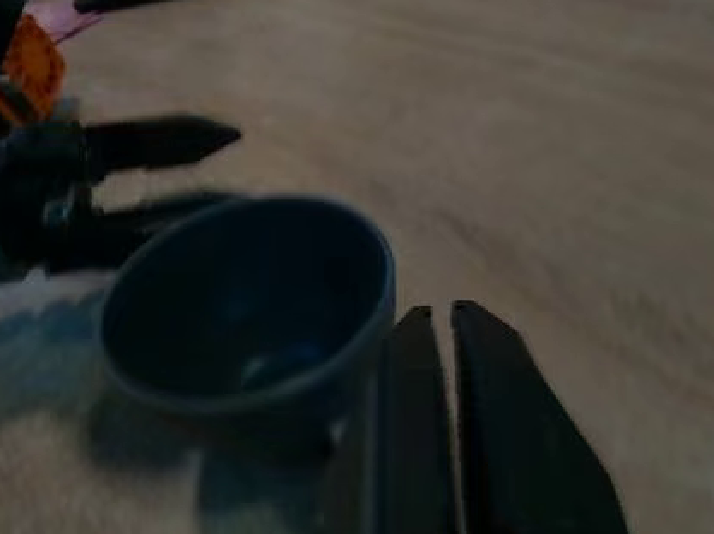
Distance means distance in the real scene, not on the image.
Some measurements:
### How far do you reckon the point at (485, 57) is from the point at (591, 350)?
Roughly 23.4cm in a straight line.

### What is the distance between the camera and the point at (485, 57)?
40.8cm from the camera.

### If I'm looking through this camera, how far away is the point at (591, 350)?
The depth is 23.1cm.

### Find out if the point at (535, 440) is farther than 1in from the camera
yes

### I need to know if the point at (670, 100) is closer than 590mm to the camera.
yes

